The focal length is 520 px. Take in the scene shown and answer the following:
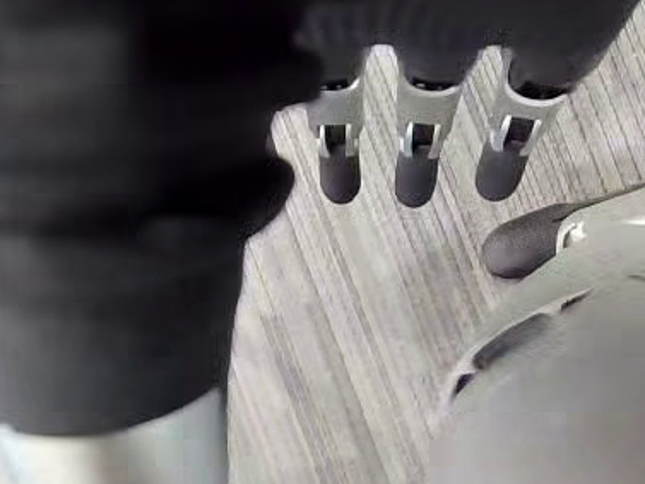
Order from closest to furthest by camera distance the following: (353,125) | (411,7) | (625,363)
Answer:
1. (411,7)
2. (625,363)
3. (353,125)

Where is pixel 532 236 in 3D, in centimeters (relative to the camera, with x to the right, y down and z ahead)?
(19.9, -0.5, 48.7)

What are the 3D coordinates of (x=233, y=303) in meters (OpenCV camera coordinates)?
(-0.012, 0.008, 0.069)

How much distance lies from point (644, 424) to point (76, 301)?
9.7 centimetres

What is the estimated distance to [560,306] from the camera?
0.178 metres

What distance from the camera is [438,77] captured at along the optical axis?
0.396 feet

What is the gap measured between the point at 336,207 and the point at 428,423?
29.6 cm

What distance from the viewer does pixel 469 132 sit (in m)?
0.598

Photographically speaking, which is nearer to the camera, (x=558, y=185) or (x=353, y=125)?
(x=353, y=125)

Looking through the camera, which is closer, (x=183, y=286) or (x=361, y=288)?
(x=183, y=286)

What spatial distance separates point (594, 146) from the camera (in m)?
0.548

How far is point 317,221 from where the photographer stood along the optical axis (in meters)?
0.677

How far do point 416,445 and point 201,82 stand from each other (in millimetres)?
656

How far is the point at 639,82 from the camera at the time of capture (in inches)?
20.95

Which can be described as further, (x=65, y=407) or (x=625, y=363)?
(x=625, y=363)

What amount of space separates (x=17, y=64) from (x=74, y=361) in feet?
0.103

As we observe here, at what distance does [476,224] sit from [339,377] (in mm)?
262

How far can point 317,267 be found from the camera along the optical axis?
2.227ft

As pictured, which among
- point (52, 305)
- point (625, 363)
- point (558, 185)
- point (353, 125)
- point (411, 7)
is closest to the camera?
point (52, 305)

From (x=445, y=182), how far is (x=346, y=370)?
0.882ft

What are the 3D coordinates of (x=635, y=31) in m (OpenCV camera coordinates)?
(0.312, -0.208, 0.532)

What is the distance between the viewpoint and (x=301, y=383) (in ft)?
2.271

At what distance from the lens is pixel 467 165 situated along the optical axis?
23.62 inches
